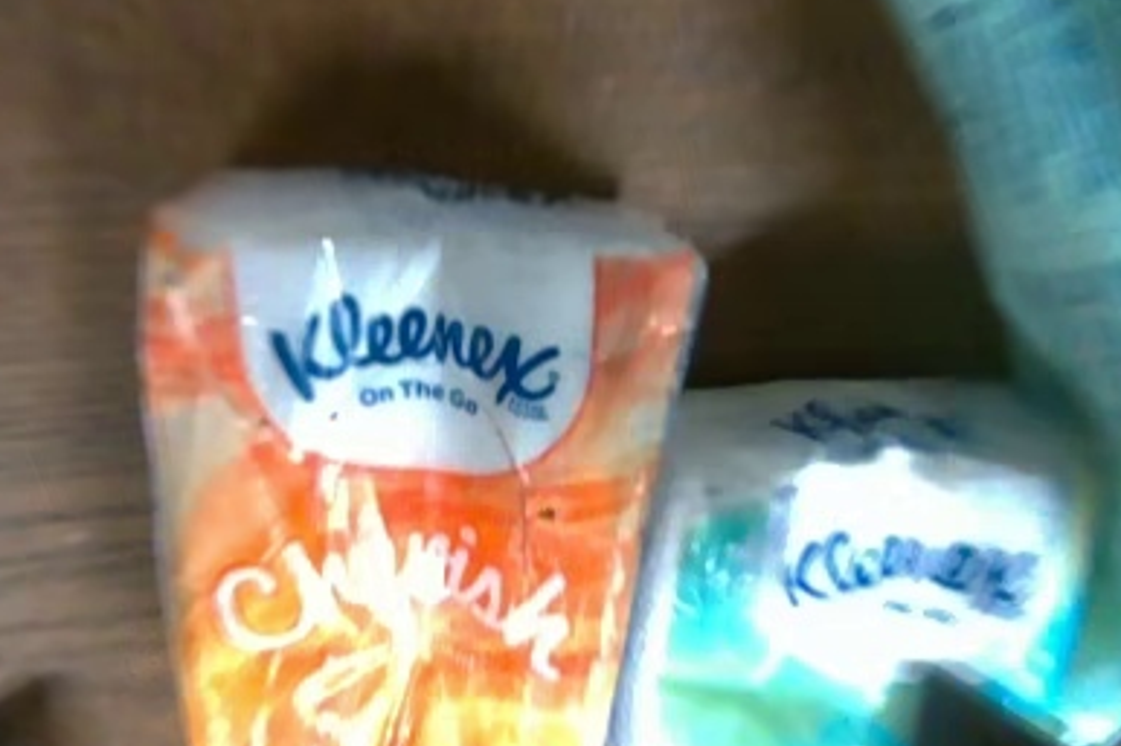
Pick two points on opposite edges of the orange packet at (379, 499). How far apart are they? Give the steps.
Physical size ≈ 4.9 cm
Opposite edges: (158, 491), (646, 509)
Size in the image = √((646 − 158)² + (509 − 491)²) = 488 px
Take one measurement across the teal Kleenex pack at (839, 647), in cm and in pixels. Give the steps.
Physical size ≈ 4.9 cm
Opposite edges: (634, 630), (1065, 666)
Size in the image = √((1065 − 634)² + (666 − 630)²) = 433 px
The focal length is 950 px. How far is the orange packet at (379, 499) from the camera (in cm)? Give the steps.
Depth = focal length × physical size ÷ size in the image = 950 × 4.9 ÷ 488 = 9.5 cm
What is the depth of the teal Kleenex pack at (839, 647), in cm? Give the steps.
Depth = focal length × physical size ÷ size in the image = 950 × 4.9 ÷ 433 = 10.8 cm
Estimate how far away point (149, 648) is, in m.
0.13
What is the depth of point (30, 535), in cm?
12.1
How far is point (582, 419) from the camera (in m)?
0.09
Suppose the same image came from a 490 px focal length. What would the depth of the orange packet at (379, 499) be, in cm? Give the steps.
Depth = focal length × physical size ÷ size in the image = 490 × 4.9 ÷ 488 = 4.9 cm
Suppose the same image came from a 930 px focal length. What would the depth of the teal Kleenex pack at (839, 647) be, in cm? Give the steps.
Depth = focal length × physical size ÷ size in the image = 930 × 4.9 ÷ 433 = 10.5 cm
